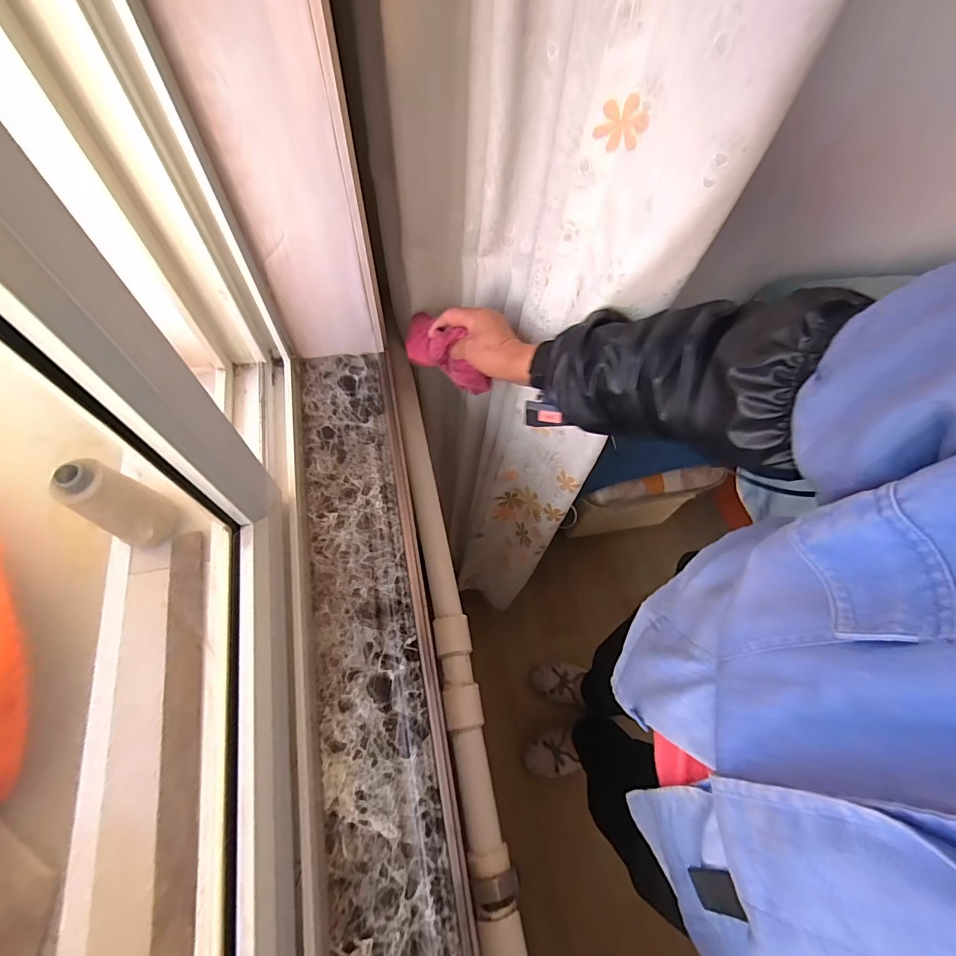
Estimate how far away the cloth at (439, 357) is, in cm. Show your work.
Edge pixels: (405, 337), (491, 382)
Real span ≈ 12.4 cm
Apparent span = √((491 − 405)² + (382 − 337)²) = 97 px
Focal length ≈ 470 px
Depth = focal length × real span ÷ apparent span = 470 × 12.4 ÷ 97 = 60.1 cm
